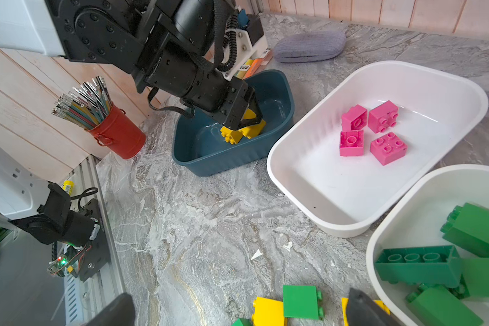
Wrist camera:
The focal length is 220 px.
[INFO] fingertip plane to the pink brick at (352, 138): 10.1 inches
[INFO] forward reach from the jaw tips to the pink cube at (389, 148): 8.6 inches
[INFO] tool tip to the white plastic tub at (343, 191): 10.7 inches
[INFO] lateral gap from the jaws to the pink brick at (352, 138): right: 7.1 inches
[INFO] tool tip to the dark teal-blue rounded plastic tub at (216, 155) along axis: 11.3 inches
